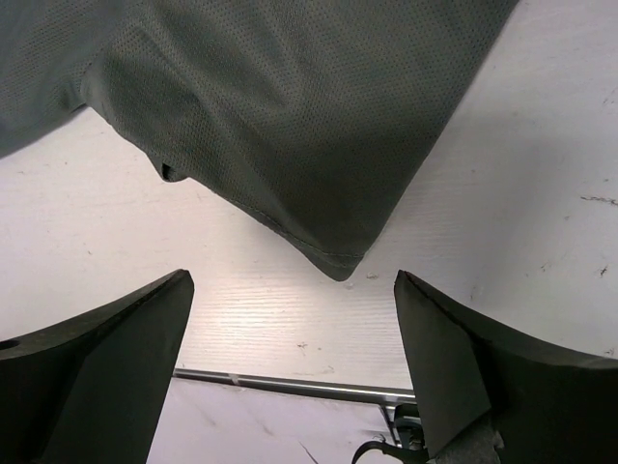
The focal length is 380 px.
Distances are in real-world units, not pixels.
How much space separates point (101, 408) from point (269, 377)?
22.0 cm

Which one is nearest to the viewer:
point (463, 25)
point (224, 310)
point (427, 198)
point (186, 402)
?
point (463, 25)

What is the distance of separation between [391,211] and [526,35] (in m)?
0.08

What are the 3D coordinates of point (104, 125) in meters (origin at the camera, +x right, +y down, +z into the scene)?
(-0.097, -0.053, 0.178)

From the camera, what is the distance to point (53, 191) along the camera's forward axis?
0.22 meters

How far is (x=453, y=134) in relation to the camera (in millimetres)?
139

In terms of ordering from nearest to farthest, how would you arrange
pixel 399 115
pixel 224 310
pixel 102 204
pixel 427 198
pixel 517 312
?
1. pixel 399 115
2. pixel 427 198
3. pixel 517 312
4. pixel 102 204
5. pixel 224 310

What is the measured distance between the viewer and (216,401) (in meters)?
0.34

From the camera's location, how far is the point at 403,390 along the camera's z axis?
10.08 inches

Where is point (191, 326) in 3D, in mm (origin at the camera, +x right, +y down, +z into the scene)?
(-86, 65, 276)

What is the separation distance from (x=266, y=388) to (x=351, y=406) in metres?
0.07

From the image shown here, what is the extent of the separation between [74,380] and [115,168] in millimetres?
146

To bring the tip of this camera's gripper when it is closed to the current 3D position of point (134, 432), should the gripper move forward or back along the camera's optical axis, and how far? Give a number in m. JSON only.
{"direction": "back", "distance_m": 0.048}

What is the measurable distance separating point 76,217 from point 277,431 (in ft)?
0.83

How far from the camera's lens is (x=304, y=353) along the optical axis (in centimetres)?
25.9

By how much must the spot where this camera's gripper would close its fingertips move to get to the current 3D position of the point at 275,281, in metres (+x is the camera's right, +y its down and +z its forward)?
(-0.013, 0.009, 0.070)

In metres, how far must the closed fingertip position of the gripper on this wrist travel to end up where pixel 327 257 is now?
0.04

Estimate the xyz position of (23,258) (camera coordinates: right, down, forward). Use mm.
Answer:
(-213, 15, 278)

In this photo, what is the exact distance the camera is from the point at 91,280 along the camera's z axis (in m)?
0.27

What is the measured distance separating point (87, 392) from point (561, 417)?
0.289ft

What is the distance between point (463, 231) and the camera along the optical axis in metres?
0.16

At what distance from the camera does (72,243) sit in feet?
0.82

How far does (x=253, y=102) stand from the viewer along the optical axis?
0.15m

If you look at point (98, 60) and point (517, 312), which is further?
point (517, 312)

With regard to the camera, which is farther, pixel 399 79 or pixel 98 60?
pixel 98 60

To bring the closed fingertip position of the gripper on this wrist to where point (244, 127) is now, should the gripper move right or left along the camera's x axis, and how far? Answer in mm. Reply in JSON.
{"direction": "left", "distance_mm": 21}

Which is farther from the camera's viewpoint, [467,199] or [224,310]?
[224,310]
